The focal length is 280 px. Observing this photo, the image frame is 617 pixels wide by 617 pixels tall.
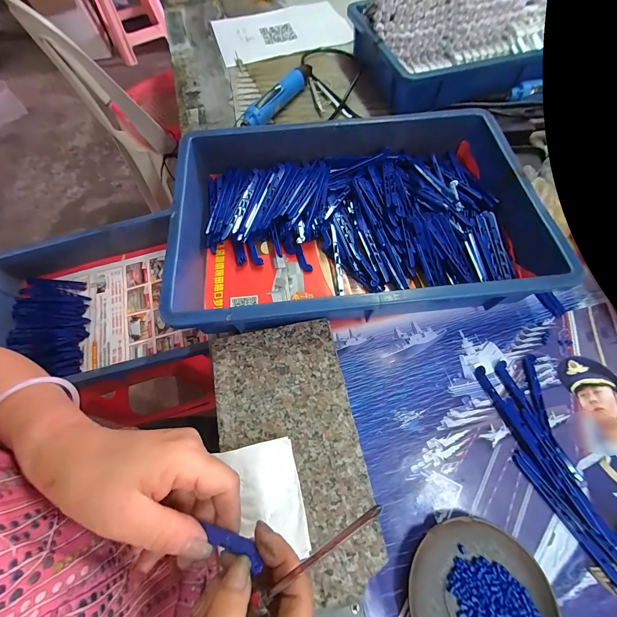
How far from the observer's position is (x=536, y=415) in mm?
298

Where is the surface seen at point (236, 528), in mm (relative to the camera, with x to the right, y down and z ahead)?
(-49, 150, 194)

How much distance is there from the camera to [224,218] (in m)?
0.390

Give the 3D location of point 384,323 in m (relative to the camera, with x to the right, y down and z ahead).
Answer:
(0.094, 0.018, 0.350)

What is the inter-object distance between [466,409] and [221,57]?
83.7 cm

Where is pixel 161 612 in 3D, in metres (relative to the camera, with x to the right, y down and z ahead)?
(-0.115, 0.238, 0.222)

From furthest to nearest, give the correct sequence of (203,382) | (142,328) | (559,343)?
(203,382)
(142,328)
(559,343)

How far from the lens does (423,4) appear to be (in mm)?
495

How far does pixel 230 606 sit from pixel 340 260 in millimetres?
324

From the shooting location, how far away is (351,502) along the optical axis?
9.93 inches

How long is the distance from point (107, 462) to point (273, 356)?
0.546 feet

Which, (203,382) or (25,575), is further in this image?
(203,382)

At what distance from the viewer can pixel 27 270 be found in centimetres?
56.2

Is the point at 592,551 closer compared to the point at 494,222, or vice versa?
the point at 592,551

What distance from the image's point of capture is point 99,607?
17.9 centimetres

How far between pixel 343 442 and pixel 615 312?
375 millimetres

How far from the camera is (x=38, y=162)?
1.560 metres

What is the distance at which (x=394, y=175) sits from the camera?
1.347 feet

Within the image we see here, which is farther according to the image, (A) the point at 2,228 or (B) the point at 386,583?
(A) the point at 2,228

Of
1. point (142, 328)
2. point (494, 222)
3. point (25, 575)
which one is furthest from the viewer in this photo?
point (142, 328)

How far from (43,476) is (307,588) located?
0.171 meters

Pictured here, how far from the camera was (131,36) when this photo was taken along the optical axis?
1836 mm

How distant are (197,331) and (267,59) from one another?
1.981 ft
